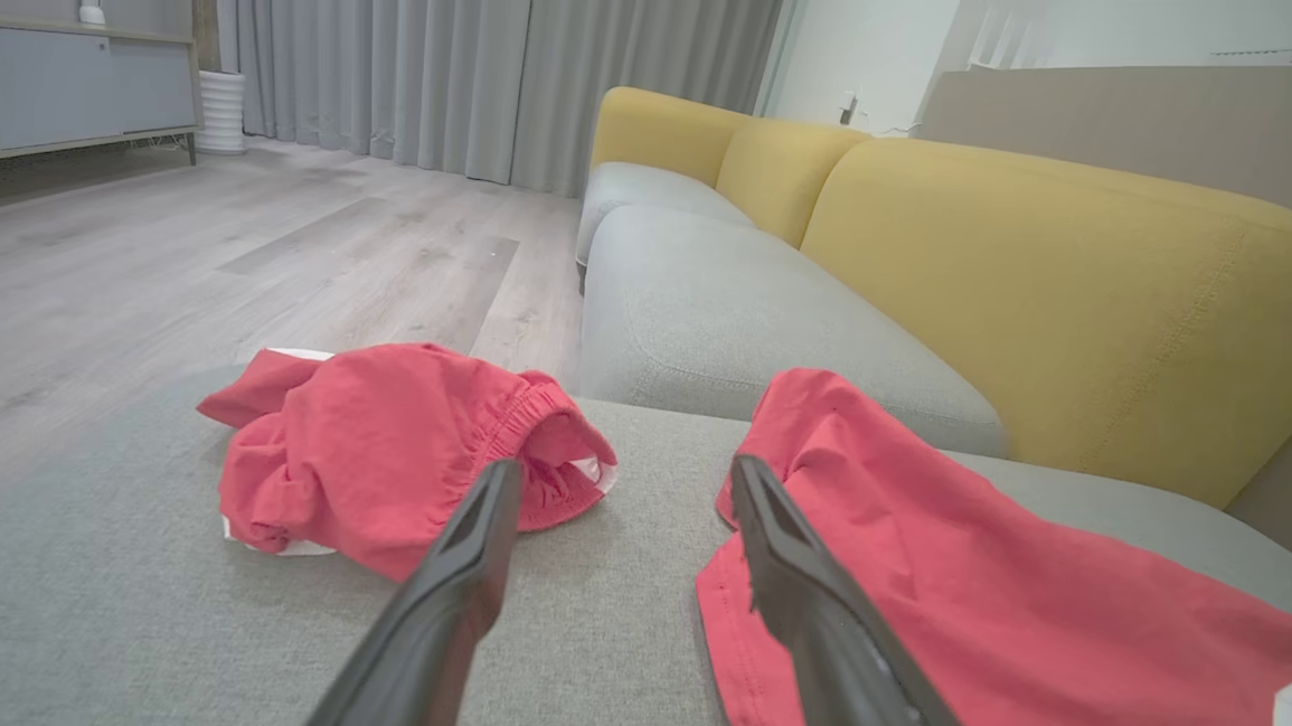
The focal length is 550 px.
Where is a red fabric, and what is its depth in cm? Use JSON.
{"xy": [376, 426], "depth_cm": 25.1}
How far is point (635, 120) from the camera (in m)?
2.61
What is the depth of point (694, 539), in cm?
32.0
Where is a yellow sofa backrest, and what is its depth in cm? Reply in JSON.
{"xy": [1121, 294], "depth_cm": 66.8}
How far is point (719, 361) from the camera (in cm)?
68.6
